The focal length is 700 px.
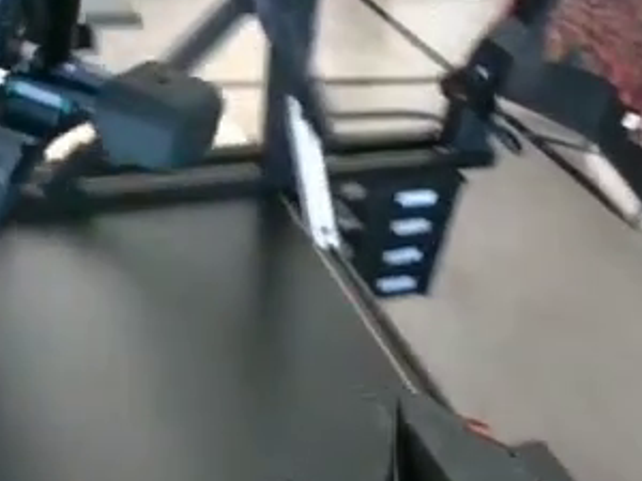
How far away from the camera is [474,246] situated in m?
2.437

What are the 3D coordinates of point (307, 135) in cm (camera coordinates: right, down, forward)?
(-1.3, -9.7, 66.1)

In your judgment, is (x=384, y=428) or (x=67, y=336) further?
(x=67, y=336)

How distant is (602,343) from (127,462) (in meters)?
1.958

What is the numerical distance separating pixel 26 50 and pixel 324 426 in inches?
12.15

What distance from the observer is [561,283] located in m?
2.340

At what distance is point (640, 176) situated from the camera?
121.16 inches

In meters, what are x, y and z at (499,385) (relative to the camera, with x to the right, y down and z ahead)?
(0.497, 0.405, 1.891)

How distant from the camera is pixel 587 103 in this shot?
3398mm

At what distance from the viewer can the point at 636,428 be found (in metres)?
1.825

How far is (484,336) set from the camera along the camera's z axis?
80.66 inches

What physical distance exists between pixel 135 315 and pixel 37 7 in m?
0.313

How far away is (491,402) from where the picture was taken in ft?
6.009

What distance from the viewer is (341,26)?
3734 mm

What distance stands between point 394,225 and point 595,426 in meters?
1.308

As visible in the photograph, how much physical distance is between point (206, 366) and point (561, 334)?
1813 millimetres

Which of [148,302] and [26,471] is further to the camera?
[148,302]

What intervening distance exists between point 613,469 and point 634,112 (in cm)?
197.0

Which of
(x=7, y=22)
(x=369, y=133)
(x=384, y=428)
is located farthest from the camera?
(x=369, y=133)

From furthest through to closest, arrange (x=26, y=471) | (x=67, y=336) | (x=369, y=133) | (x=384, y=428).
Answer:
1. (x=369, y=133)
2. (x=67, y=336)
3. (x=26, y=471)
4. (x=384, y=428)

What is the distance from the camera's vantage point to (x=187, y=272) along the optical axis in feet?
1.958

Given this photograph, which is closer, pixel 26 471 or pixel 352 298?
pixel 26 471

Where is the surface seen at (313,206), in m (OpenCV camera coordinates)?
(-0.007, -0.031, 0.656)
